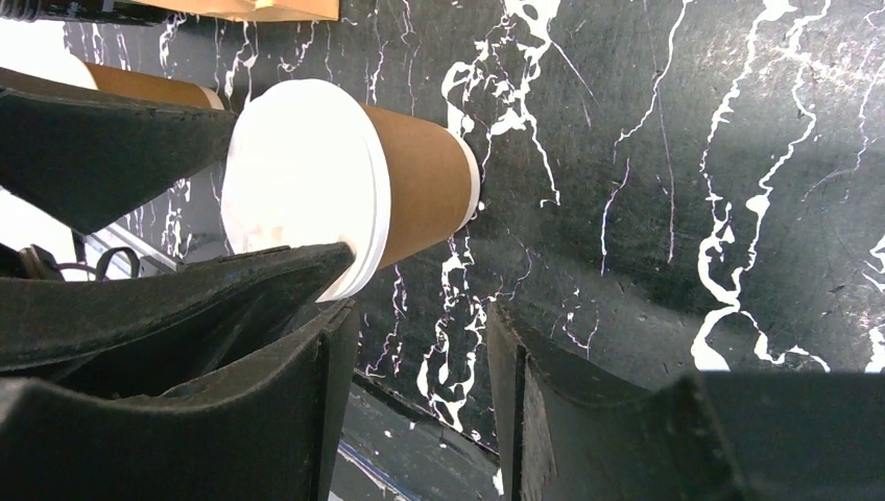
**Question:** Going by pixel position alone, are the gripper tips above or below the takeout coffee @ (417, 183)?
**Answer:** below

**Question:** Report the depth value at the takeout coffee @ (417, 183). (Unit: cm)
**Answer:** 18.6 centimeters

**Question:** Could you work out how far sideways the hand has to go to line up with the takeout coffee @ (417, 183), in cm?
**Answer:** 0.2 centimeters left

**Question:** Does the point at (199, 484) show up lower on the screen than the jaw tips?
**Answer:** yes

